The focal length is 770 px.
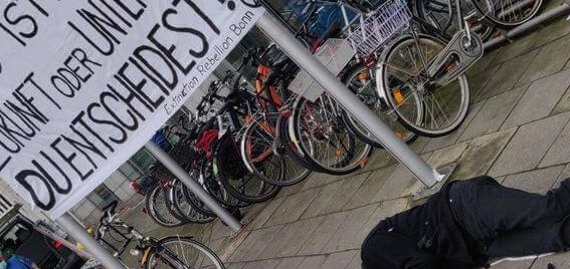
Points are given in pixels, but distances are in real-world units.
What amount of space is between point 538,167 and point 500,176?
376 mm

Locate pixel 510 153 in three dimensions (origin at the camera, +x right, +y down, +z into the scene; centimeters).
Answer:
(161, 13, 565)

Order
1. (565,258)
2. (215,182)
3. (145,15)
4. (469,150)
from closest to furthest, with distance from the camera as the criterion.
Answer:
(565,258)
(145,15)
(469,150)
(215,182)

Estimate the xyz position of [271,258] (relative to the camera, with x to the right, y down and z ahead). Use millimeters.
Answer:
(-141, 1277, 7964)

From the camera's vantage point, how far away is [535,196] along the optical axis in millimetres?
4213

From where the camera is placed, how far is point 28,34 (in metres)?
5.44

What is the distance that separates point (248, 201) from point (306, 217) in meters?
2.02

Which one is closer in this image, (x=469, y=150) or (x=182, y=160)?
(x=469, y=150)

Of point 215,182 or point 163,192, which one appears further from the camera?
point 163,192

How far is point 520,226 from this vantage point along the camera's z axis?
14.1 ft

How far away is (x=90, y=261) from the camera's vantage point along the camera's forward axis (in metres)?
9.41

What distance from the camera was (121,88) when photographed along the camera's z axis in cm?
551

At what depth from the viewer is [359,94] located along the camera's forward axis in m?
7.52

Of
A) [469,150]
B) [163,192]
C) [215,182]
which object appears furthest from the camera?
[163,192]

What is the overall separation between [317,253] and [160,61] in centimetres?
254

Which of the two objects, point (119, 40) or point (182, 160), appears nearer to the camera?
point (119, 40)

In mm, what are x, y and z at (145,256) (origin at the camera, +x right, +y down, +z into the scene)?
(-1503, 1311, 8190)

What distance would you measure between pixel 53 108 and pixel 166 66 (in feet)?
3.26

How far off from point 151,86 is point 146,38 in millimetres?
356

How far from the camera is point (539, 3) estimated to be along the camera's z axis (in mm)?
7766

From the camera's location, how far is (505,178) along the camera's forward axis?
5378mm

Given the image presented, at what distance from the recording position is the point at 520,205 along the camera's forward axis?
423 centimetres

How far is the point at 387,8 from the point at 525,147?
6.41 ft
